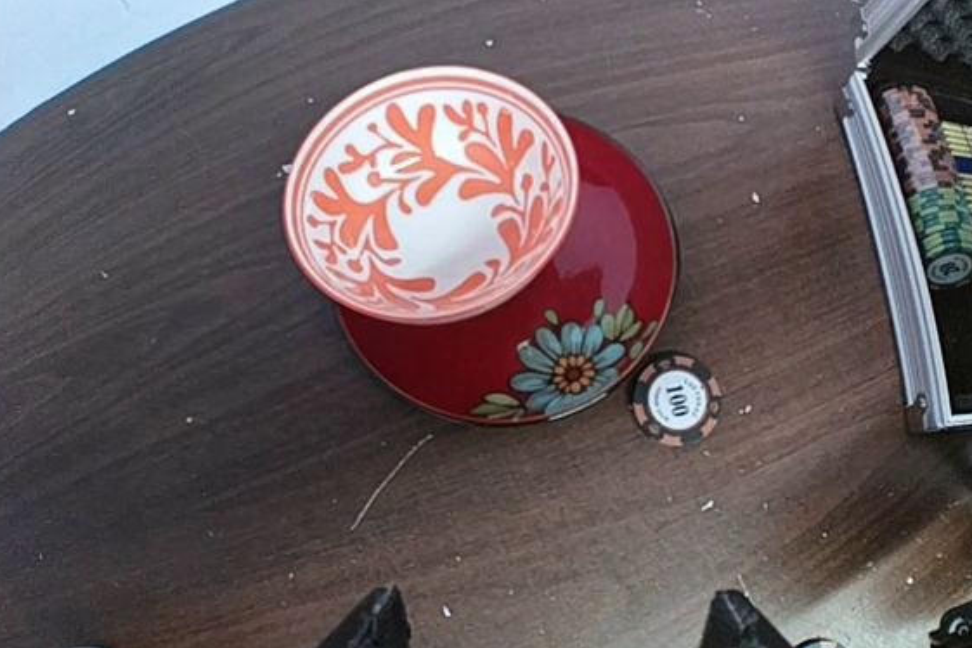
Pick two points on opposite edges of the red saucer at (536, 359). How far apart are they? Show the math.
Actual size ≈ 14.4 cm
Edges: (414, 401), (658, 195)
Size in the image = √((658 - 414)² + (401 - 195)²) = 319 px
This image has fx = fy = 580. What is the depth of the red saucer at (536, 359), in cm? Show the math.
Distance from the camera = focal length × actual size / size in the image = 580 × 14.4 / 319 = 26.2 cm
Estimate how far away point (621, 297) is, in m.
0.26
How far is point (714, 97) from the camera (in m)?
0.31
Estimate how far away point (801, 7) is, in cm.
34.7
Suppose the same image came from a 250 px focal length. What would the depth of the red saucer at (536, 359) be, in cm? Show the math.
Distance from the camera = focal length × actual size / size in the image = 250 × 14.4 / 319 = 11.3 cm
